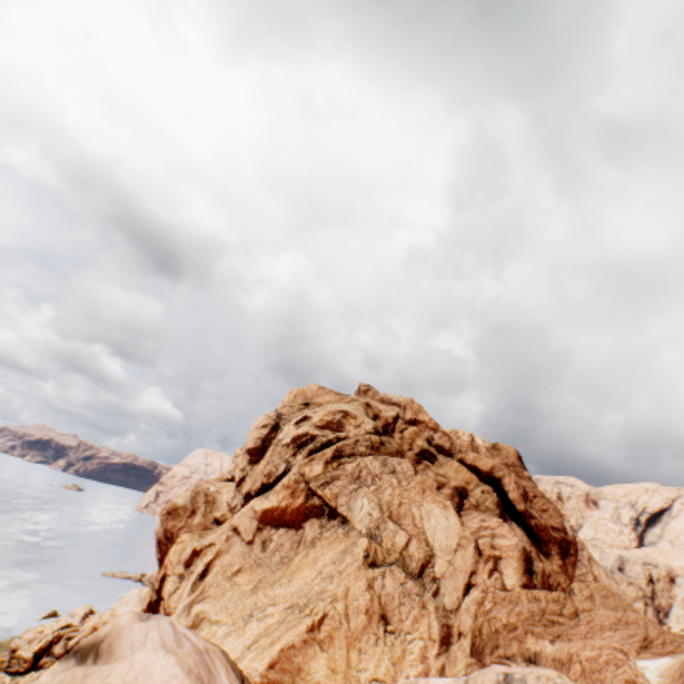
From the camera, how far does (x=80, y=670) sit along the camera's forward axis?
327cm

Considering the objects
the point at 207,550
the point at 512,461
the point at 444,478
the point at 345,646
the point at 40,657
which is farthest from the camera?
the point at 40,657

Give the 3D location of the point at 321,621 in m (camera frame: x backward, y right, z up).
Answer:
(-28.20, -1.12, -16.71)

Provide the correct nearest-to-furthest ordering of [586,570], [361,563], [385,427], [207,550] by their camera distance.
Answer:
[361,563]
[207,550]
[385,427]
[586,570]

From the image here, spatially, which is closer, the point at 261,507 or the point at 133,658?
the point at 133,658

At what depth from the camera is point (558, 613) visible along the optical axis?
95.4ft

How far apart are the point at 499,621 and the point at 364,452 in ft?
49.4

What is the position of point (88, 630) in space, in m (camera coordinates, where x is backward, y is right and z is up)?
(-61.11, -30.36, -35.93)

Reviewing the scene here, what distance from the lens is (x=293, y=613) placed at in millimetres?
28997

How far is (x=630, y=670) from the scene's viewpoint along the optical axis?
2146cm

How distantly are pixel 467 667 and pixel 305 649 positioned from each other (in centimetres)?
909

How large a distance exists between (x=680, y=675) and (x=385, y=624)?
604 inches

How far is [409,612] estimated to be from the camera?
29820 millimetres

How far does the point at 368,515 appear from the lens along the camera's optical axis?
3430 centimetres

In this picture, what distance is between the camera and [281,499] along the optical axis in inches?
1398

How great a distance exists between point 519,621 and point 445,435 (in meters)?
17.9

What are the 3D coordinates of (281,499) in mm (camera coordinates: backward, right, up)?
(-35520, -4242, -11934)

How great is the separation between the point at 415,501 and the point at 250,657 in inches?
577

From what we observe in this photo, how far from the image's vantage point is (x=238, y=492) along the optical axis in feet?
133

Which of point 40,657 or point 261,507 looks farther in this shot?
point 40,657

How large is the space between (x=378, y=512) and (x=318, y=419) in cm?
899

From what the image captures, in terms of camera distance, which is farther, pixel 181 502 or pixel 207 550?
pixel 181 502

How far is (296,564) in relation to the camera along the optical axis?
107 ft
